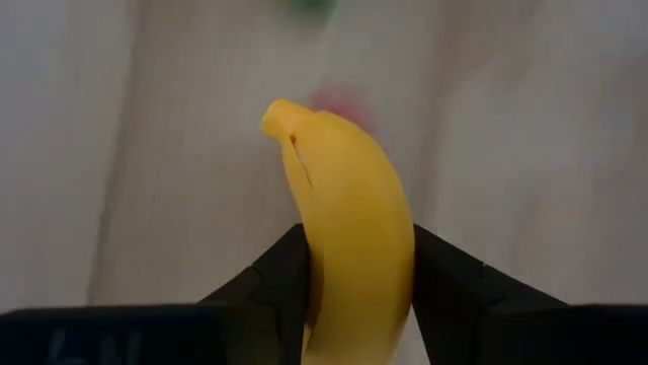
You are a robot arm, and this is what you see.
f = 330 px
distance from the yellow banana @ column 348, row 203 to the point at column 304, row 77 (cm): 9.1
distance from the point at column 355, row 222 to the point at column 143, row 89 (cm): 11.2
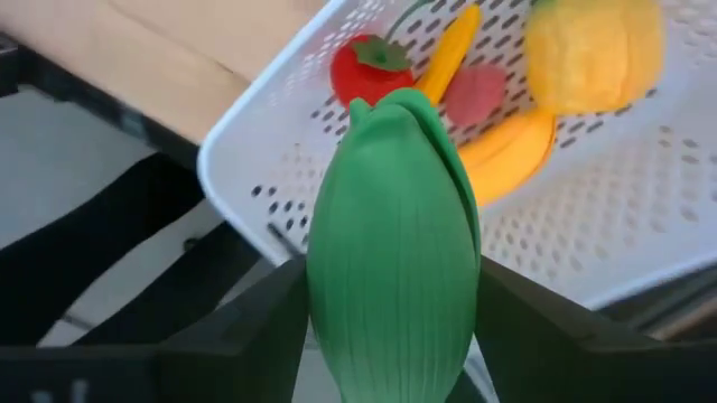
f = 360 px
distance from the point at column 512, row 255 to the yellow pepper @ column 593, row 45 (cm): 10.6
distance from the banana @ column 510, row 151 to the white basket @ column 627, row 213 (cm): 5.9
